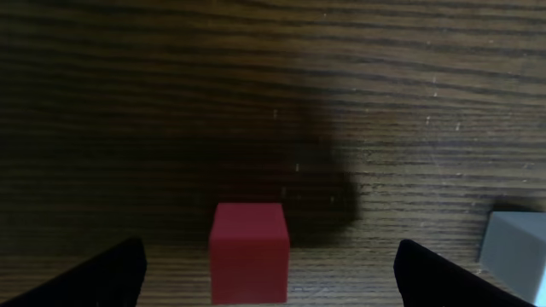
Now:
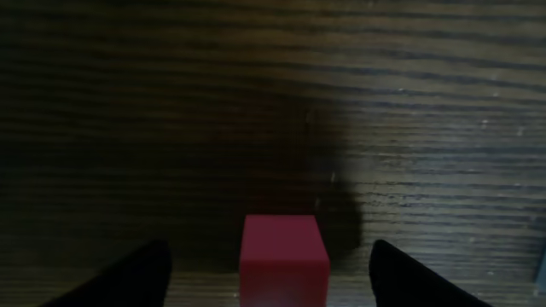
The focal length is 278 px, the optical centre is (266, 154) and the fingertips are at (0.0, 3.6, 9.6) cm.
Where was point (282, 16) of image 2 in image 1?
[250, 24]
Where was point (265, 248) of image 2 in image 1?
[233, 229]
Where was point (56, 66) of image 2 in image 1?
[42, 66]
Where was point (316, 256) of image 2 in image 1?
[277, 236]
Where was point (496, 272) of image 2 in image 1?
[444, 253]
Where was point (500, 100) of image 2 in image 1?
[440, 99]
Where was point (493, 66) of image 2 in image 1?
[433, 70]
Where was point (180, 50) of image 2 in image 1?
[158, 53]
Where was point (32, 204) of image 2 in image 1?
[13, 195]
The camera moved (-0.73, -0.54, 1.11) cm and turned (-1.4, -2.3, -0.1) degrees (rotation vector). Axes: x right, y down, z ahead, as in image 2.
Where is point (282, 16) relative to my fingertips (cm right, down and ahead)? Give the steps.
Match in image 1: (250, 24)
Lens distortion: small
Without the rotation = (250, 24) rotated by (1.4, 2.3, 0.1) degrees = (261, 16)
Disparity in x = 261 - 282 = -21 px
Pixels from centre = 261 - 266 = -5 px
Depth = (focal length × move right - pixels from centre × move ahead) / disparity = (278 × (-0.73) - (-5) × 1.11) / (-21) = (-202.94 - (-5.55)) / (-21) = -197.39 / (-21) = 9.4 cm
Right of the camera = (x - centre x) × depth / focal length = (282 - 266) × 9.4 / 278 = 0.5 cm
Down from the camera = (y - centre y) × depth / focal length = (16 - 154) × 9.4 / 278 = -4.7 cm
Offset = (right, down, depth) - fingertips = (0.5, -4.7, 9.4) - (0.0, 3.6, 9.6) = (0.5, -8.3, -0.2) cm
Is that point where the fingertips would close? no
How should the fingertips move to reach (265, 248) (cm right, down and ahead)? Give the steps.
Match in image 1: (233, 229)
Lens distortion: small
Without the rotation = (233, 229) rotated by (1.4, 2.3, 0.1) degrees = (244, 221)
Disparity in y = 221 - 248 = -27 px
Pixels from centre = 221 - 154 = 67 px
Depth = (focal length × move down - pixels from centre × move ahead) / disparity = (278 × (-0.54) - 67 × 1.11) / (-27) = (-150.12 - 74.37) / (-27) = -224.49 / (-27) = 8.3 cm
Right of the camera = (x - centre x) × depth / focal length = (265 - 266) × 8.3 / 278 = 0.0 cm
Down from the camera = (y - centre y) × depth / focal length = (248 - 154) × 8.3 / 278 = 2.8 cm
Offset = (right, down, depth) - fingertips = (0.0, 2.8, 8.3) - (0.0, 3.6, 9.6) = (0.0, -0.8, -1.3) cm
Is that point where the fingertips would close? maybe
